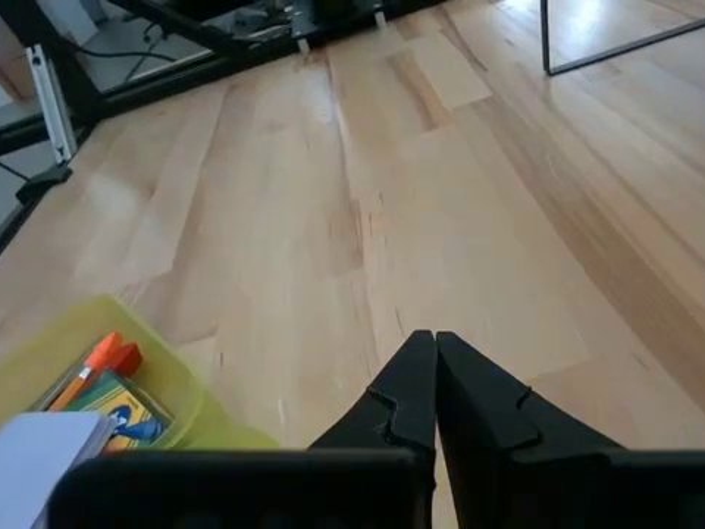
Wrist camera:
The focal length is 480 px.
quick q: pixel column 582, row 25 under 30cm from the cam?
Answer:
no
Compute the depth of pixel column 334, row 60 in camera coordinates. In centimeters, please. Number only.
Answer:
59.1
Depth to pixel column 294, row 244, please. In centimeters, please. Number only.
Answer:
32.6
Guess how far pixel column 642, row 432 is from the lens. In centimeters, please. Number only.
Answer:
16.7
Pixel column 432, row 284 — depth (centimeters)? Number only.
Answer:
25.8
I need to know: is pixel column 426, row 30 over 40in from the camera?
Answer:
no
